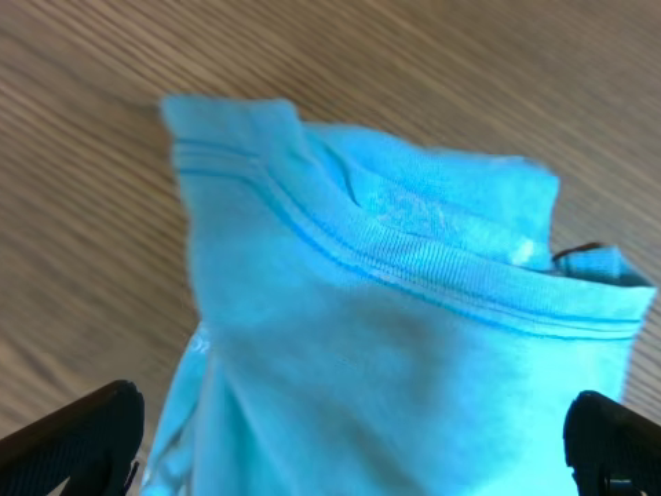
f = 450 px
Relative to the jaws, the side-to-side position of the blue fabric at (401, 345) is 18 mm to the right.
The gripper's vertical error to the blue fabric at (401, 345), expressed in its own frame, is 44 mm down.
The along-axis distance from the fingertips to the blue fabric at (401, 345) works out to 77 mm.
